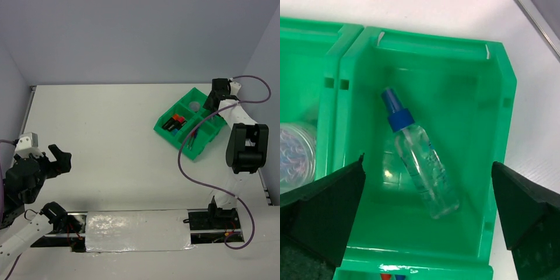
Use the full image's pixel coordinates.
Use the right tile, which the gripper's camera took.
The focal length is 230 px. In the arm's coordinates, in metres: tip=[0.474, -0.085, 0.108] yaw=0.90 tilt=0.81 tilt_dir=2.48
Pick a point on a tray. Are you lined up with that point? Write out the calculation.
Tray: pixel (496, 146)
Spot straight below the gripper: (431, 154)
Offset right in the picture ≈ 0.048 m
Offset up in the picture ≈ 0.012 m
Picture right, in the arm's axes = (cos(yaw), sin(yaw)) = (cos(0.90), sin(0.90)) = (0.622, 0.783)
Picture up, in the arm's axes = (-sin(yaw), cos(yaw)) = (-0.783, 0.622)
Move = offset right × picture right + offset up × picture up = 0.048 × (0.622, 0.783) + 0.012 × (-0.783, 0.622) = (0.020, 0.045) m
Target = tip + move = (0.474, -0.085) + (0.020, 0.045) = (0.494, -0.040) m
Length of the move = √(0.020² + 0.045²) = 0.049 m
Lined up (within 0.02 m)? 0.049 ≥ 0.02, so no
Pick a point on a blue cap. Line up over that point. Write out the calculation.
Blue cap: pixel (400, 119)
Spot straight below the gripper: (431, 154)
Offset right in the picture ≈ -0.028 m
Offset up in the picture ≈ 0.032 m
Picture right, in the arm's axes = (cos(yaw), sin(yaw)) = (cos(0.90), sin(0.90)) = (0.622, 0.783)
Picture up, in the arm's axes = (-sin(yaw), cos(yaw)) = (-0.783, 0.622)
Move = offset right × picture right + offset up × picture up = -0.028 × (0.622, 0.783) + 0.032 × (-0.783, 0.622) = (-0.042, -0.002) m
Target = tip + move = (0.474, -0.085) + (-0.042, -0.002) = (0.432, -0.087) m
Length of the move = √((-0.042)² + (-0.002)²) = 0.042 m
Lined up to begin with (within 0.02 m)? 0.042 ≥ 0.02, so no
